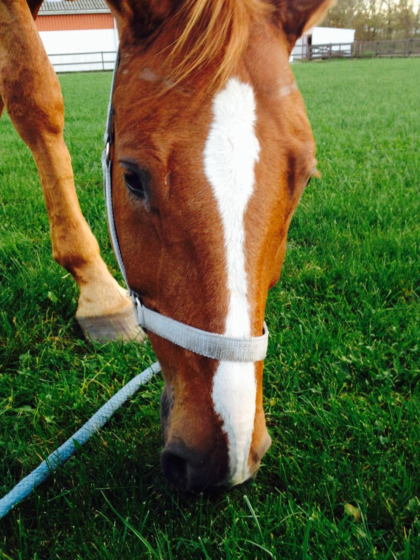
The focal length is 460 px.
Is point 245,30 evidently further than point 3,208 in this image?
No

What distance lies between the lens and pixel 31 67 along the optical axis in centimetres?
209

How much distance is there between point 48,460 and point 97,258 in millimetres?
1158

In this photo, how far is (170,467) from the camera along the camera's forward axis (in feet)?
3.84

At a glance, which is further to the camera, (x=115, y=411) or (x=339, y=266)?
(x=339, y=266)

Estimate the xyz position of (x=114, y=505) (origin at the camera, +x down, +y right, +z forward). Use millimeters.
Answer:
(719, -302, 1439)

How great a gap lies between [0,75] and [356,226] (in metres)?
2.52

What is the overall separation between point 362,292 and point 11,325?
1928 mm

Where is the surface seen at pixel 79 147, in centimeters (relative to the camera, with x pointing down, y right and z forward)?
(-169, -167, 588)

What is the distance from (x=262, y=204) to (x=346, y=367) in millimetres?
1242

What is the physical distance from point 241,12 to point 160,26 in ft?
0.77

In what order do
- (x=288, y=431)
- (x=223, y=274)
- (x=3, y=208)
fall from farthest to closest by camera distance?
(x=3, y=208), (x=288, y=431), (x=223, y=274)

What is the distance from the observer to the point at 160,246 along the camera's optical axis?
48.7 inches

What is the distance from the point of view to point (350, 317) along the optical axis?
2467 mm

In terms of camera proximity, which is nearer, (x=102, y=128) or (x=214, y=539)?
(x=214, y=539)

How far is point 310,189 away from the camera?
14.2ft

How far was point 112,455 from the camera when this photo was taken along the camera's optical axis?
160cm

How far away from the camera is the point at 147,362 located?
2.12m

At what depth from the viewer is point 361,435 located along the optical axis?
5.56ft

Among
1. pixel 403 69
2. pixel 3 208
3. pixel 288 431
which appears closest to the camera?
pixel 288 431

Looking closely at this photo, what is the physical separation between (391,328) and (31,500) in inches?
72.0

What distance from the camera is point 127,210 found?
133 cm

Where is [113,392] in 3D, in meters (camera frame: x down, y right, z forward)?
(0.48, -0.41, 1.94)
